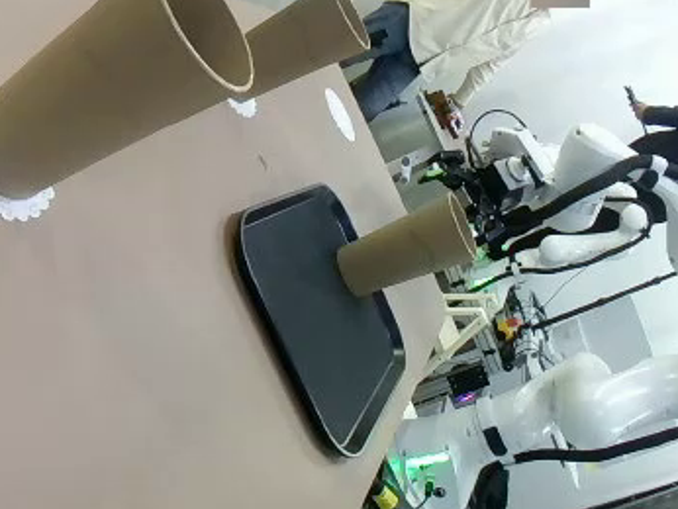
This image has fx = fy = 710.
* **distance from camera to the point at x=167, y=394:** 18.4 inches.
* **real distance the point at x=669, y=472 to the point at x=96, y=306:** 148.2 inches.
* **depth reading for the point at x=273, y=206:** 28.4 inches.
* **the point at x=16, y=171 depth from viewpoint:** 14.8 inches.
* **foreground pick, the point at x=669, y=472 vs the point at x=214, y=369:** The point at x=214, y=369.
